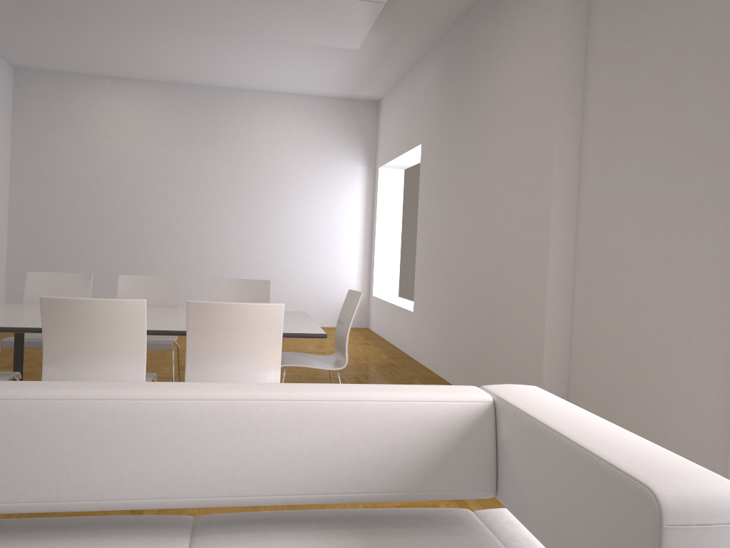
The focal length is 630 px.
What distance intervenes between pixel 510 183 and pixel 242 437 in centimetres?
370

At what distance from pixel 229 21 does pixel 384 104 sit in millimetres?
3644

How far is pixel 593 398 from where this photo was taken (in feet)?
12.7

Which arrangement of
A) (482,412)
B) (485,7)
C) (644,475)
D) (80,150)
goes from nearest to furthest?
(644,475)
(482,412)
(485,7)
(80,150)

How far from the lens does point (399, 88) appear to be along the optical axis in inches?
332

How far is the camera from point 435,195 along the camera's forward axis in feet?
21.8

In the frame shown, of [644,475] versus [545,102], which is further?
[545,102]

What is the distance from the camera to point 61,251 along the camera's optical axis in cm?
894

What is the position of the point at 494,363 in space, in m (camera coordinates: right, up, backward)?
(1.01, -0.80, -4.92)

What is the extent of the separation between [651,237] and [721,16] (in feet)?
3.64

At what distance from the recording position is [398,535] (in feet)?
5.05

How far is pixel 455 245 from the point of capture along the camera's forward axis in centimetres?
595

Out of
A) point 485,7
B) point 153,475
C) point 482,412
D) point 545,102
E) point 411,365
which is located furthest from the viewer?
point 411,365

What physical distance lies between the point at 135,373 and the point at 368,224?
22.5 ft

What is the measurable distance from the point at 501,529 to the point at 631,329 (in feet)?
7.22

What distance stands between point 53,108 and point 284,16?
474cm

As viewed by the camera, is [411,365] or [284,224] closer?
[411,365]

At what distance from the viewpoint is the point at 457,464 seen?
1.58 metres

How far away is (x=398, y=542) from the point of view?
4.92ft

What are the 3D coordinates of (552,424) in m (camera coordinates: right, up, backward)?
(0.41, -0.36, -1.38)

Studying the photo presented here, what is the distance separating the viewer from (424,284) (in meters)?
6.89

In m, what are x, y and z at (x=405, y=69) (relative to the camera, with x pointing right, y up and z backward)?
(0.52, 2.41, -7.96)

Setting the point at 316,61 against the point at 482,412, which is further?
the point at 316,61
